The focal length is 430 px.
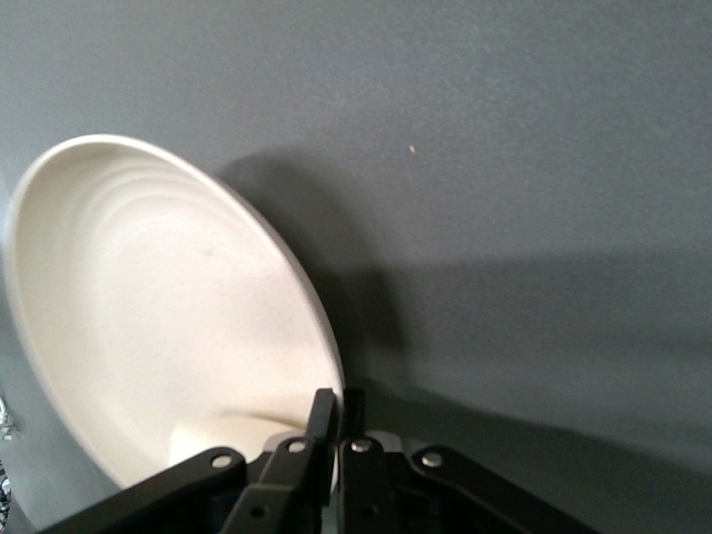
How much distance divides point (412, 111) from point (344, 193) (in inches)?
1.58

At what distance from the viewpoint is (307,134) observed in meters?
0.166

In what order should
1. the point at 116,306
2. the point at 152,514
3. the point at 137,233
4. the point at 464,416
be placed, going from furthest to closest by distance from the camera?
1. the point at 116,306
2. the point at 137,233
3. the point at 464,416
4. the point at 152,514

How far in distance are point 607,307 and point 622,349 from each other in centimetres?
1.2

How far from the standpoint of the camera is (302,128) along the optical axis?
0.550 ft

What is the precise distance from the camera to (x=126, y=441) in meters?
0.215

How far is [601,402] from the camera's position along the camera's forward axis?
12.2 centimetres

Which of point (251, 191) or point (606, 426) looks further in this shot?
point (251, 191)

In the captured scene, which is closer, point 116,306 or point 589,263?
point 589,263

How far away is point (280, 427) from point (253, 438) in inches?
0.48

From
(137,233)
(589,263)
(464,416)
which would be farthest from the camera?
(137,233)

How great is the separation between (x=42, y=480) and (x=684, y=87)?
0.957m

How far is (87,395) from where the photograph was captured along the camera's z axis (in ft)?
0.713

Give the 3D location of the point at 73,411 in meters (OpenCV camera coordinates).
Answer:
(-0.144, 0.072, 0.215)

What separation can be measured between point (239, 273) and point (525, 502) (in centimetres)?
13.0

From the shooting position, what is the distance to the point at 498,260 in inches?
5.15

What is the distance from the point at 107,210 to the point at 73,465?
53.0cm

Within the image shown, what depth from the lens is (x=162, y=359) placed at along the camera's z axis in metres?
0.217

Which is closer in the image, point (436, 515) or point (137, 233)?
point (436, 515)

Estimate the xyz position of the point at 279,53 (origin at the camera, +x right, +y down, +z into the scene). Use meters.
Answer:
(-0.031, -0.083, 0.165)

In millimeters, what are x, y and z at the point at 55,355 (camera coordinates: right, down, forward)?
(-151, 43, 211)

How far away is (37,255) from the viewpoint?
19.4 cm

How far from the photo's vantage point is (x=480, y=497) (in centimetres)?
9.5
